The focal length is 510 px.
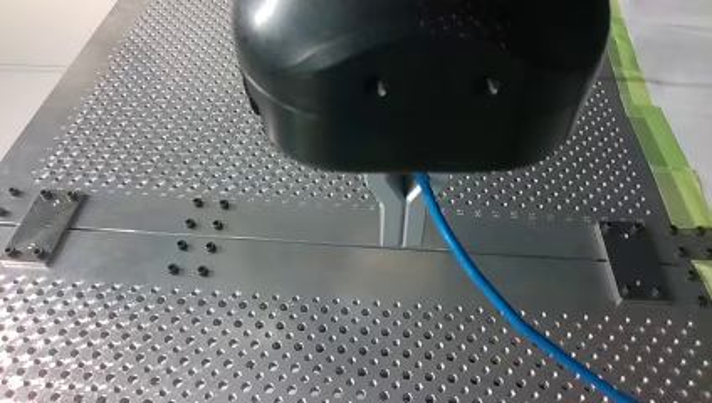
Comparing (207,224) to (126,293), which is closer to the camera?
(126,293)

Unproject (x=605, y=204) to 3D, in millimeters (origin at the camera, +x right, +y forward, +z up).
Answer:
(279, 587, 15)

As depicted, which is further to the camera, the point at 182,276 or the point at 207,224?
the point at 207,224

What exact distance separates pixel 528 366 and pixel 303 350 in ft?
0.669

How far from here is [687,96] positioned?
2.363 feet

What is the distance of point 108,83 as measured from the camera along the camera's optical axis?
2.349 ft

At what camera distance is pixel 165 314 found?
1.602 feet

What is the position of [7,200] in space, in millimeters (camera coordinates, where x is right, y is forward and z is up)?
(-398, 574, 19)

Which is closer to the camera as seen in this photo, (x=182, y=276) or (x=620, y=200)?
(x=182, y=276)

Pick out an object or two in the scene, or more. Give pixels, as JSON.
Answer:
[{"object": "blue cable", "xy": [479, 281]}]

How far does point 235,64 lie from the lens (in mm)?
749

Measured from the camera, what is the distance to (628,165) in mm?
627

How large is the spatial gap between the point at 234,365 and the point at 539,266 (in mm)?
319

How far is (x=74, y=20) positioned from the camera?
2.696 feet

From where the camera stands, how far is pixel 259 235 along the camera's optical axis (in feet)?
1.805

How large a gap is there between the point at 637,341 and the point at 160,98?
639 mm

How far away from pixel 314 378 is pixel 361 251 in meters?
0.145

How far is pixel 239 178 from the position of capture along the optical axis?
0.603 meters
